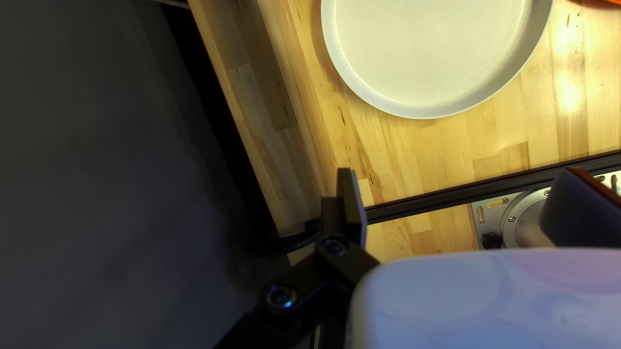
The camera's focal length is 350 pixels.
Input: which one is more distant point 374,265 or point 23,159
Output: Point 23,159.
Input: Tell me how far into the scene point 157,265 sits, measured from the camera. I need it in cm. Roughly is fine.
Output: About 42 cm.
Input: Depth order question: does point 77,36 come after point 35,261 going away from the camera?
Output: Yes.
Input: What's the distance from my viewpoint to point 302,76? I need it in cm. Roughly is fine.
Output: About 44 cm.
Input: What's the distance between point 23,159 and point 302,76? I need it in cm. Roughly is fine.
Output: About 30 cm.
Input: Distance between point 77,36 and point 35,261 please
I need it in cm. Roughly is fine.
Output: About 25 cm.
Input: In this picture, how far from the camera is point 232,104? I need it in cm. Roughly is fine.
Output: About 46 cm.
